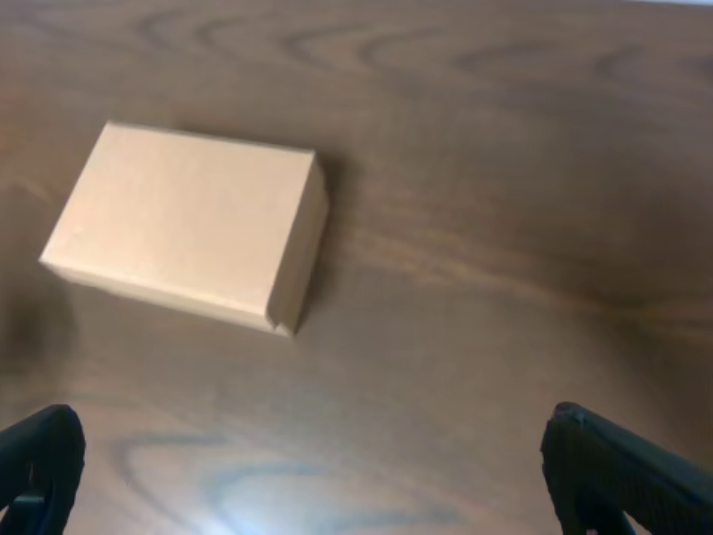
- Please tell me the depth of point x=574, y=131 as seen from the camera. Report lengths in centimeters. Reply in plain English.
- Measured from the camera, point x=574, y=131 is 48.0 centimeters away.
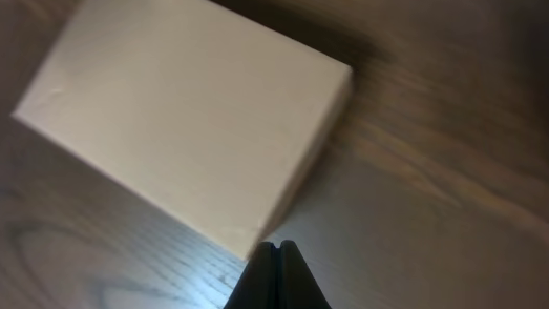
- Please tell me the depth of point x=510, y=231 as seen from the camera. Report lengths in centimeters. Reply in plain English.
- Measured from the camera, point x=510, y=231 is 27.3 centimeters away.
